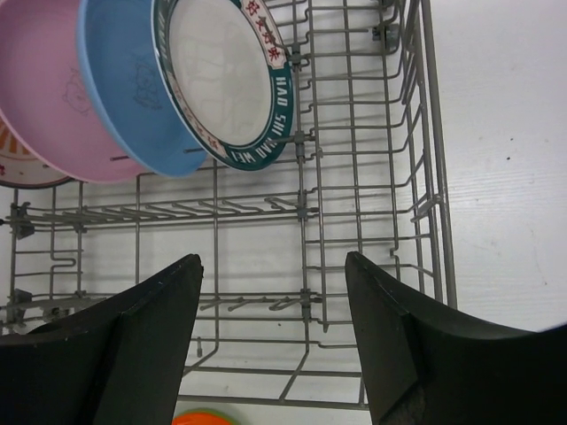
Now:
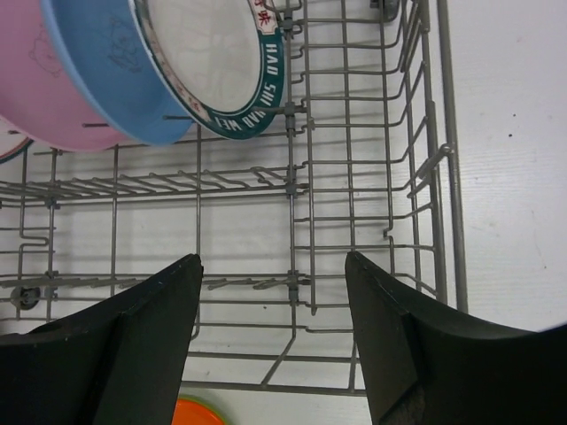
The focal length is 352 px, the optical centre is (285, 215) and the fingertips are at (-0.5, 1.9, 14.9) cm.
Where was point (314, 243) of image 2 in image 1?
[324, 262]
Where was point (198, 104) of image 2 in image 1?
[217, 141]
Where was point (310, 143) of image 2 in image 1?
[319, 170]
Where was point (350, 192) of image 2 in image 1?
[357, 215]
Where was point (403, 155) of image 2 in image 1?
[406, 180]
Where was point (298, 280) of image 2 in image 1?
[310, 298]
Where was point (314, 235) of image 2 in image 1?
[324, 254]
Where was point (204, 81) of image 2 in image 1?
[220, 118]
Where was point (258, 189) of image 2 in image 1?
[271, 213]
